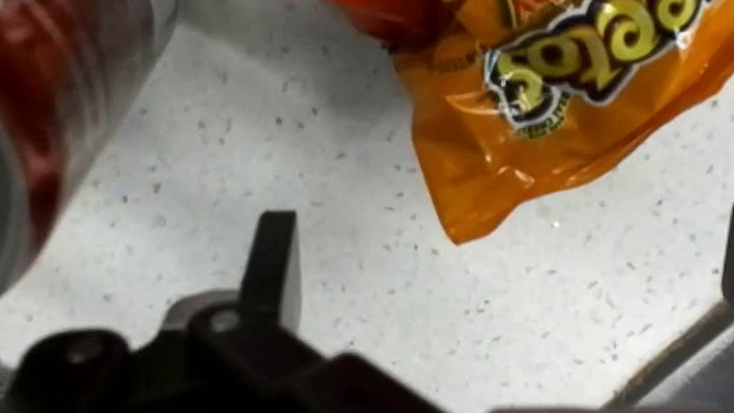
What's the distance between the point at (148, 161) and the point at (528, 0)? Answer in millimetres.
111 millimetres or so.
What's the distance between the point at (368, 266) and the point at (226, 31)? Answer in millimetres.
78 millimetres or so.
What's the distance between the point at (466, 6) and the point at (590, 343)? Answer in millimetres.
131 millimetres or so.
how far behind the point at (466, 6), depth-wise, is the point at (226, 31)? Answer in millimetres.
About 40 millimetres.
